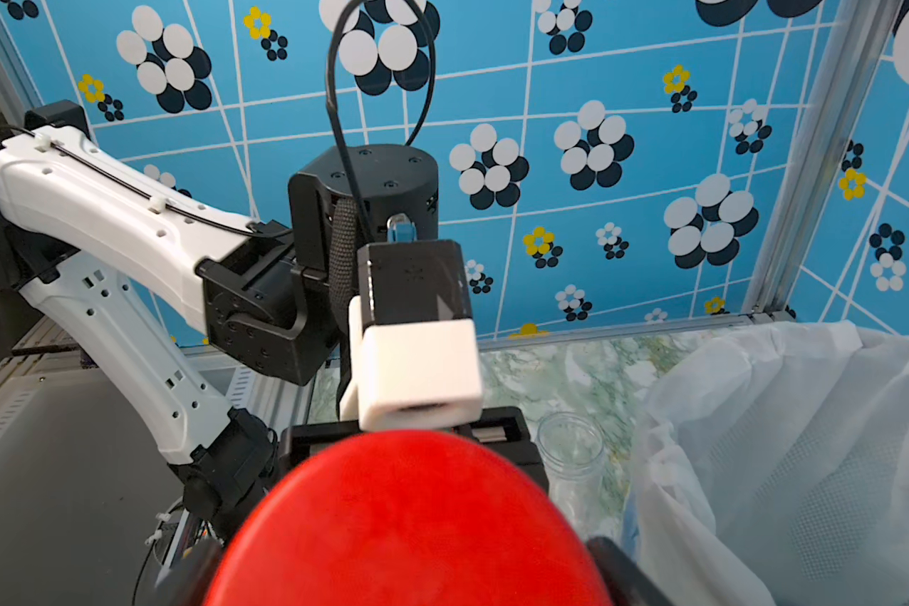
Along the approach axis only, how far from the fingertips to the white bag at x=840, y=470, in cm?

18.2 cm

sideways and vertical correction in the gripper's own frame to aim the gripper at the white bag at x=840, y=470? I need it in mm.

307 mm right and 160 mm down

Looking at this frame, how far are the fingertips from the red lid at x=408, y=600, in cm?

3.0 cm

